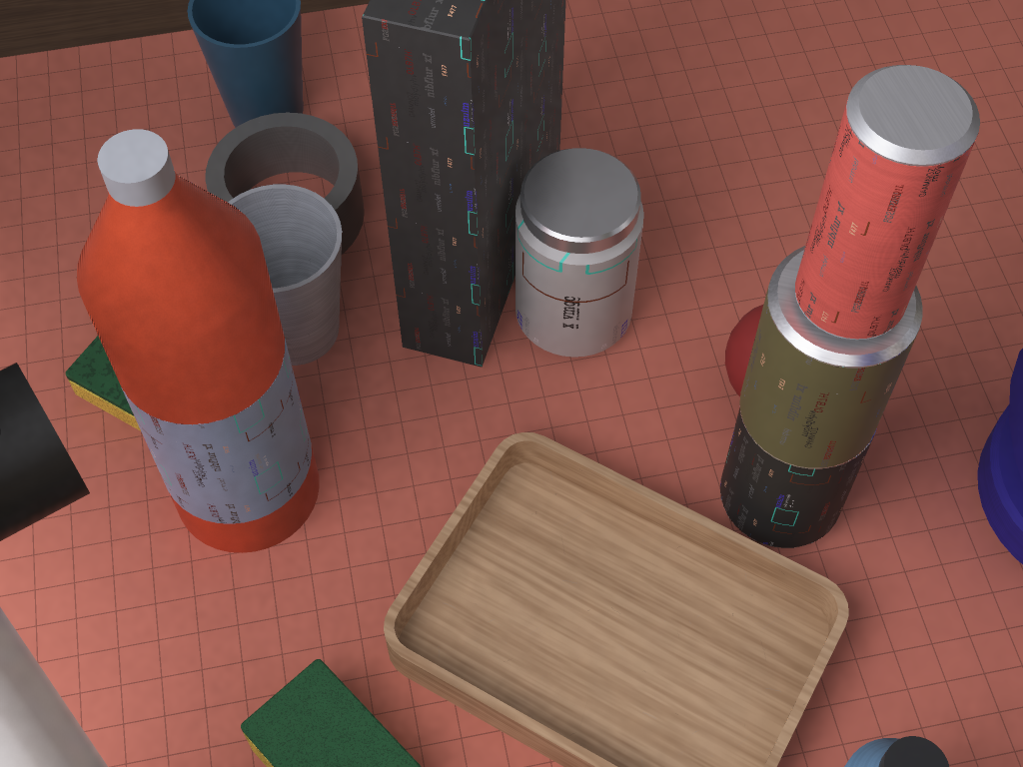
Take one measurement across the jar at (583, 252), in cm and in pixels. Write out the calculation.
Actual size ≈ 7.3 cm
Edges: (515, 252), (638, 252)
Size in pixels = 638 − 515 = 123 px
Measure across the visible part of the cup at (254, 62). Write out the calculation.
Actual size ≈ 6.2 cm
Edges: (208, 64), (301, 61)
Size in pixels = √((301 − 208)² + (64 − 61)²) = 93 px
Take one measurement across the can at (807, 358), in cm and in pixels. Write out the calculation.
Actual size ≈ 7.1 cm
Edges: (754, 340), (892, 389)
Size in pixels = √((892 − 754)² + (389 − 340)²) = 146 px
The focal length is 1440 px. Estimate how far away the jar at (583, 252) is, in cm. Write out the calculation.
Distance = focal length × actual size / size in pixels = 1440 × 7.3 / 123 = 85.5 cm
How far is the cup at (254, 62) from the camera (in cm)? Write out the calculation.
Distance = focal length × actual size / size in pixels = 1440 × 6.2 / 93 = 96.0 cm
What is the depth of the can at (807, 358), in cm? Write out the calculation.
Distance = focal length × actual size / size in pixels = 1440 × 7.1 / 146 = 70.0 cm
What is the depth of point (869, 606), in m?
0.844
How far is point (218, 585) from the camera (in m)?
0.852
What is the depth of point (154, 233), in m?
0.637
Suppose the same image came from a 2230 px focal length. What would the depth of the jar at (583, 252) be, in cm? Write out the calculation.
Distance = focal length × actual size / size in pixels = 2230 × 7.3 / 123 = 132.3 cm
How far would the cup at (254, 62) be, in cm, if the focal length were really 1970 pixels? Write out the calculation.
Distance = focal length × actual size / size in pixels = 1970 × 6.2 / 93 = 131.3 cm
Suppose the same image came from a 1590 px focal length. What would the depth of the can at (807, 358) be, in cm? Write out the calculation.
Distance = focal length × actual size / size in pixels = 1590 × 7.1 / 146 = 77.3 cm
